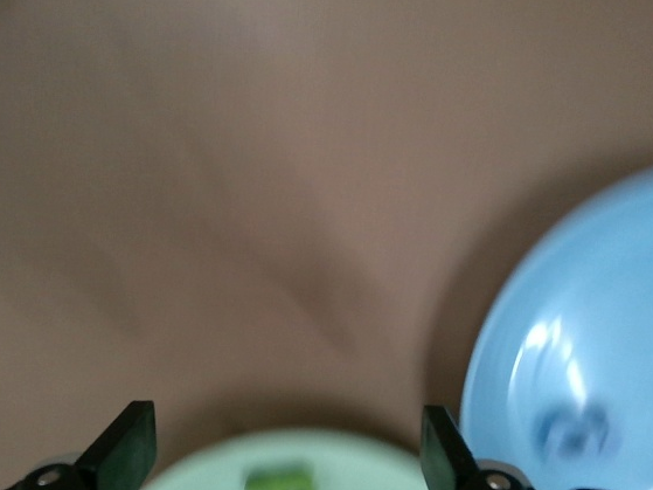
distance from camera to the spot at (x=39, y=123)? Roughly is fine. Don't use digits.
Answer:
Twenty centimetres
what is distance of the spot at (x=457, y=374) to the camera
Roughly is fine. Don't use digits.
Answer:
Twenty-one centimetres
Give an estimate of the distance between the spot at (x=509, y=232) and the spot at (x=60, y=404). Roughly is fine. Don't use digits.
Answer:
Twenty-two centimetres
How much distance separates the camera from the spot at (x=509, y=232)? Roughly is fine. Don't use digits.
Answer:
Twenty centimetres
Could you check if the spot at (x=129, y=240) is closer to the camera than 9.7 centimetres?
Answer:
No
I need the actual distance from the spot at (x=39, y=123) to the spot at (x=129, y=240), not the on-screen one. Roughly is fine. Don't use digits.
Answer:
Six centimetres
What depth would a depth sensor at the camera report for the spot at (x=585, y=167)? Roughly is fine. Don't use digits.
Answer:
Twenty centimetres
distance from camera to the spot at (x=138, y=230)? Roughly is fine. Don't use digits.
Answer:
Twenty centimetres
